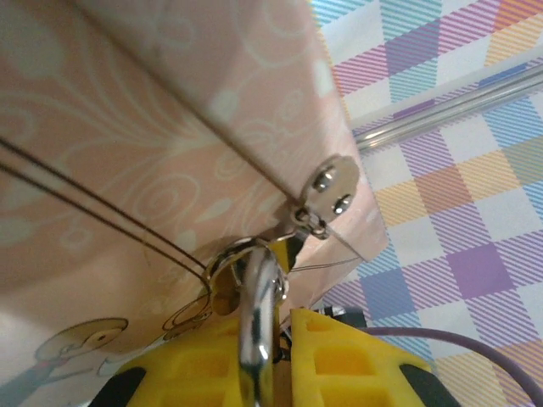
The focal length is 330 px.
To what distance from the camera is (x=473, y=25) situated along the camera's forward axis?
54.4 cm

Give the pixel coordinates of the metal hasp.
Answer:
(331, 182)

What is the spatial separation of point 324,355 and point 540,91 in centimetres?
86.5

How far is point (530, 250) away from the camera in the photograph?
608 millimetres

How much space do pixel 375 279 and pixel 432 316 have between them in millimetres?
124

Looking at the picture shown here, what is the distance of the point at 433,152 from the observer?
28.72 inches

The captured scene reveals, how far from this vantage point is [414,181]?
72.7 cm

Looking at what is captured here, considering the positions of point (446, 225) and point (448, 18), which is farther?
point (446, 225)

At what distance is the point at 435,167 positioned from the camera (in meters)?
0.719

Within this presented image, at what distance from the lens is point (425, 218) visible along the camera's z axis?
27.41 inches

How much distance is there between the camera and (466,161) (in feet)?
2.288

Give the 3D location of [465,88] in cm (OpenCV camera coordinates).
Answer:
(41.9, -24.5, 69.5)

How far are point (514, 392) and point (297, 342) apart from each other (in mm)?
696

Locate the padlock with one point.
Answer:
(257, 314)

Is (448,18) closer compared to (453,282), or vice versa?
(448,18)

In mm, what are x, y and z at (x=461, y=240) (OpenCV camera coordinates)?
(388, 71, 657)

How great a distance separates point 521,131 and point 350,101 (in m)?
0.358

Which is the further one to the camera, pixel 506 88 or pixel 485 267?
pixel 506 88

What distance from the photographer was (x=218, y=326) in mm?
81
